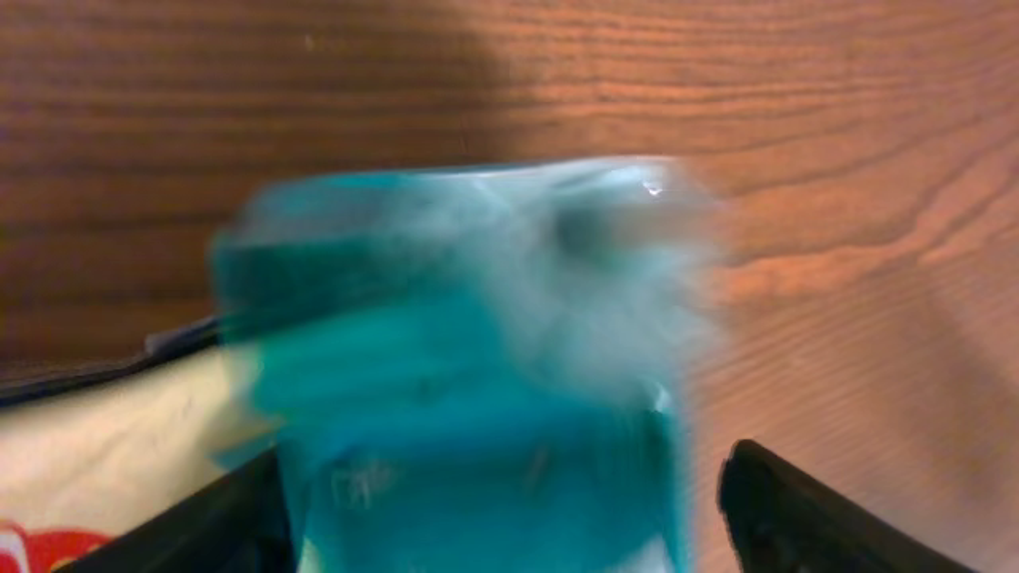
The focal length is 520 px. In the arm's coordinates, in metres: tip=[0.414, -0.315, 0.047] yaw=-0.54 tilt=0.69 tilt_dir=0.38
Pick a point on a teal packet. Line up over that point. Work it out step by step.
Teal packet: at (476, 382)
Where the gripper would land: (421, 420)
Gap right in the image ≈ 0.016 m
Gap up in the image ≈ 0.010 m
Image right, in the arm's axes = (cos(yaw), sin(yaw)) = (cos(-0.54), sin(-0.54)) = (0.858, -0.514)
Image up, in the arm's axes = (-sin(yaw), cos(yaw)) = (0.514, 0.858)
Move = gap right · image right + gap up · image up = 0.016 · (0.858, -0.514) + 0.010 · (0.514, 0.858) = (0.019, 0.000) m
Target = tip + move = (0.414, -0.315) + (0.019, 0.000) = (0.433, -0.315) m
Length of the move = √(0.019² + 0.000²) = 0.019 m
Lined up already (within 0.02 m)? 0.019 < 0.02, so yes
